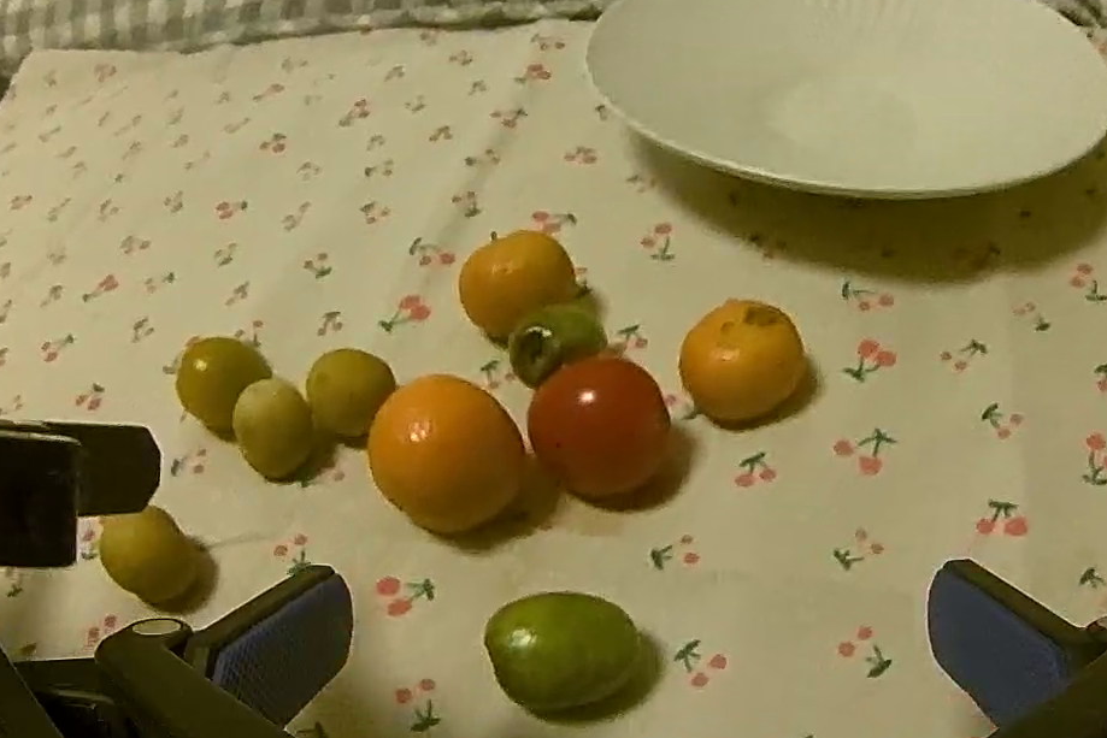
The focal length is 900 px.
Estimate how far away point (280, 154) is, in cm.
38.2
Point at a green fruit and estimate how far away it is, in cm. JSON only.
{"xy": [559, 650], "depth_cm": 18.5}
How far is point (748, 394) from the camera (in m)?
0.25
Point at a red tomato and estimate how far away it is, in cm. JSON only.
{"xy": [599, 423], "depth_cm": 22.7}
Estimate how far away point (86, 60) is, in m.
0.48
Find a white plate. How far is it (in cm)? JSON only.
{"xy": [813, 69], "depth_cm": 38.6}
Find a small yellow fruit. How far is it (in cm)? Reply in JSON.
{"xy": [271, 417], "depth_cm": 24.3}
